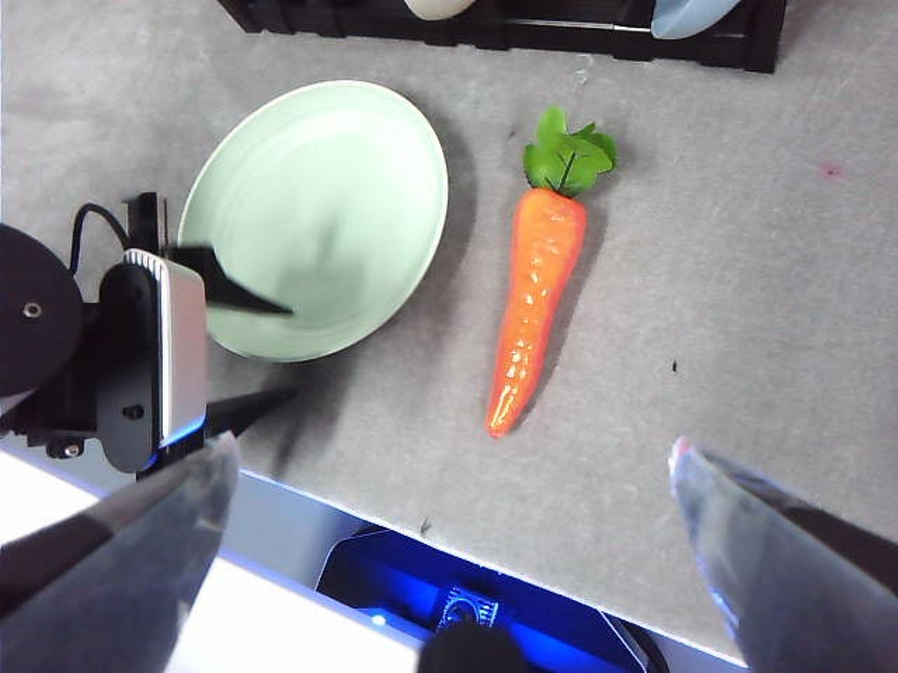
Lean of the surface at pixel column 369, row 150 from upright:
81°
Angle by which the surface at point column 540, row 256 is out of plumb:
75°
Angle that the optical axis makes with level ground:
64°
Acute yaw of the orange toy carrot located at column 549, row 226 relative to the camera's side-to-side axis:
74°
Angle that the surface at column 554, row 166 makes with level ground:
57°
